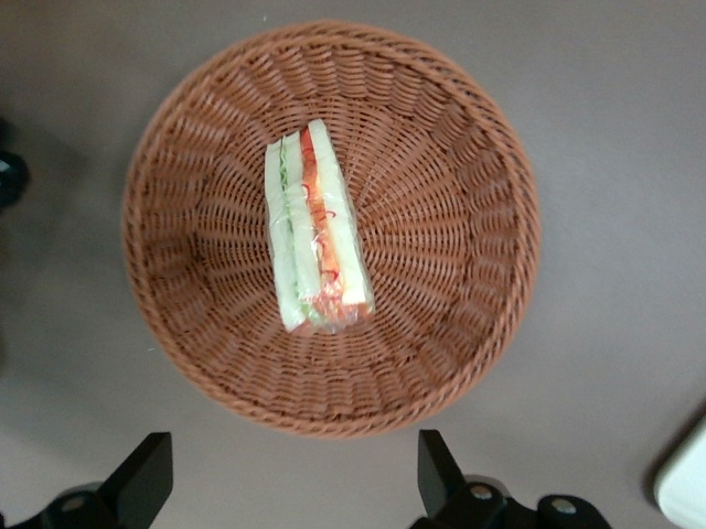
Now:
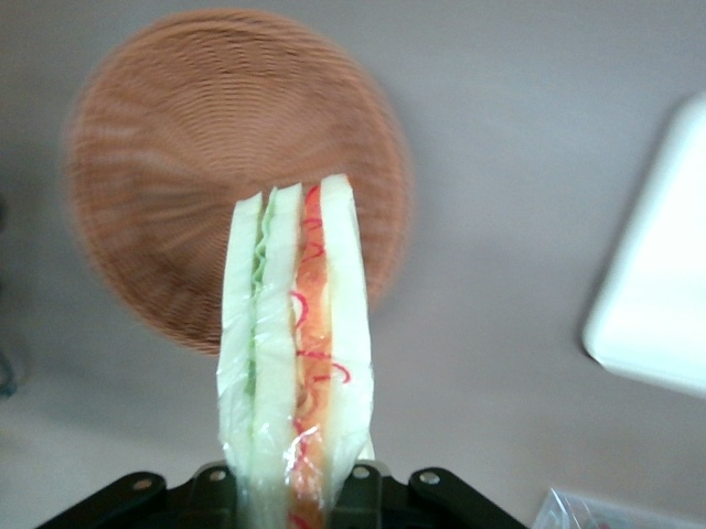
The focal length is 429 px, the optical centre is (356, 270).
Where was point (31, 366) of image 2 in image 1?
[8, 367]
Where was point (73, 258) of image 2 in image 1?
[100, 256]
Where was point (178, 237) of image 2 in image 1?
[236, 264]
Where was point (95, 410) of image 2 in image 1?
[71, 435]
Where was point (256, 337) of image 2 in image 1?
moved
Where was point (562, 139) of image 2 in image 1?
[690, 262]
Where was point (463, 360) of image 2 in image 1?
[516, 472]
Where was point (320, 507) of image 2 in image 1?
moved
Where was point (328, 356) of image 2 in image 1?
moved
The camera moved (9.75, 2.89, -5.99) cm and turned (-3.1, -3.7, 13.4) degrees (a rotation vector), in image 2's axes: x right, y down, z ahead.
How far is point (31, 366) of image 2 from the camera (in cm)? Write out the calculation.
Same point in image 1: (8, 367)
Lens distortion: small
With the camera's turn undone = (8, 367) rotated by (3.1, 3.7, -13.4) degrees = (83, 409)
Shift in x = 83 - 31 = 52 px
Pixels from centre = 83 - 356 = -273 px
Depth = (focal length * move right - pixels from centre * move ahead) / shift = (429 * 9.75 - (-273) * (-5.99)) / 52 = (4182.75 - 1635.27) / 52 = 2547.48 / 52 = 49.0 cm
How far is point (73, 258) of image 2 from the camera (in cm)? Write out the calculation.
Same point in image 1: (100, 256)
Lens distortion: small
With the camera's turn undone = (100, 256) rotated by (3.1, 3.7, -13.4) degrees = (137, 288)
Shift in x = 137 - 73 = 64 px
Pixels from centre = 137 - 356 = -219 px
Depth = (focal length * move right - pixels from centre * move ahead) / shift = (429 * 9.75 - (-219) * (-5.99)) / 64 = (4182.75 - 1311.81) / 64 = 2870.94 / 64 = 44.9 cm
